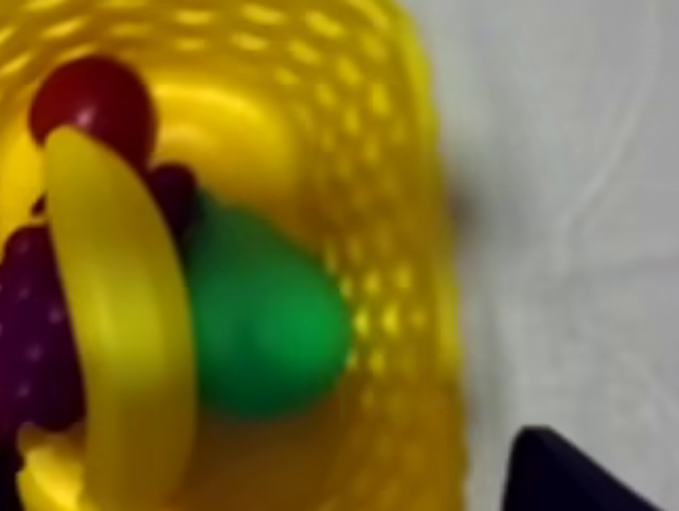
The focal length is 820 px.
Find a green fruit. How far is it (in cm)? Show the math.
Position in the image: (264, 296)
Edge pixels: (259, 218), (281, 411)
Size in pixels = √((281 - 259)² + (411 - 218)²) = 194 px
True size ≈ 7.0 cm
Depth = focal length × true size / size in pixels = 820 × 7.0 / 194 = 29.6 cm
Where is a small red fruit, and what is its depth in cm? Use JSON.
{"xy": [91, 96], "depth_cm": 28.4}
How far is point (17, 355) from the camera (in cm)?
27.0
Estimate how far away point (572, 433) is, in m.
0.340
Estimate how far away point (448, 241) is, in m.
0.232
